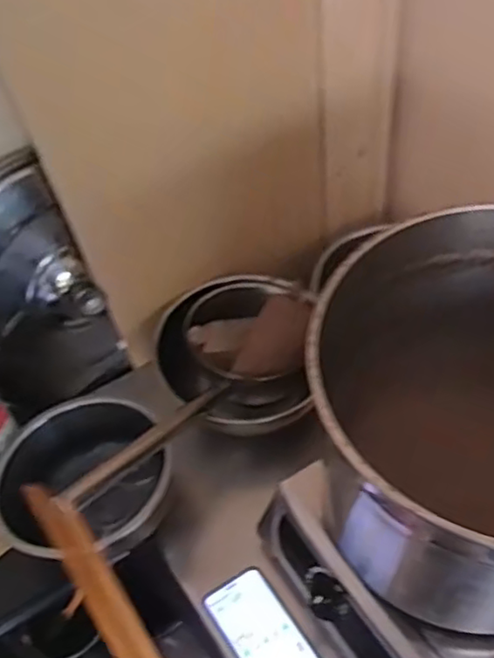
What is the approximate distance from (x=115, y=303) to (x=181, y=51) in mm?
305

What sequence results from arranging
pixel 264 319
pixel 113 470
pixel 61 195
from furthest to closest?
pixel 264 319 → pixel 61 195 → pixel 113 470

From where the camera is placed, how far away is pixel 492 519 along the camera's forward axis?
68.9 cm

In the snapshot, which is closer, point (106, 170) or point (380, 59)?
point (106, 170)

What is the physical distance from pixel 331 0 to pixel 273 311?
352 millimetres

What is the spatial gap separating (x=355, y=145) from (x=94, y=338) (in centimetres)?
46.7

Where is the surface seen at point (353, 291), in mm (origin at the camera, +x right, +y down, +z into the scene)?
(112, -33, 690)

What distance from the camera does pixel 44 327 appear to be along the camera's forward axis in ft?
3.175

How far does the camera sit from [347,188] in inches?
40.91

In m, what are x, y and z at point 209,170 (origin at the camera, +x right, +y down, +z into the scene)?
(-0.039, -0.183, 0.896)

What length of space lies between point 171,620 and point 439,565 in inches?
22.89

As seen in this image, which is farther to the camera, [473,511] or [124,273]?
[124,273]

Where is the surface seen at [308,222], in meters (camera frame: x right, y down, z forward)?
(0.097, -0.146, 1.021)

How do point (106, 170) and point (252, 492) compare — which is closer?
point (106, 170)

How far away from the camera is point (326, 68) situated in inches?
35.53

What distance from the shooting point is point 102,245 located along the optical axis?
2.889 ft

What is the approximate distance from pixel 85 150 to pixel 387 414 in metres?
0.437

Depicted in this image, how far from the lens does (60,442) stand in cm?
91.0

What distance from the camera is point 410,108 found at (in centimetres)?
99.1

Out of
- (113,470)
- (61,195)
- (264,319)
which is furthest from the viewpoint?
(264,319)

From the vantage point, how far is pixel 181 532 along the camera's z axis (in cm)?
89.4

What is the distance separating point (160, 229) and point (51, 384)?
0.295 metres

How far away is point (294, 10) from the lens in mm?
842
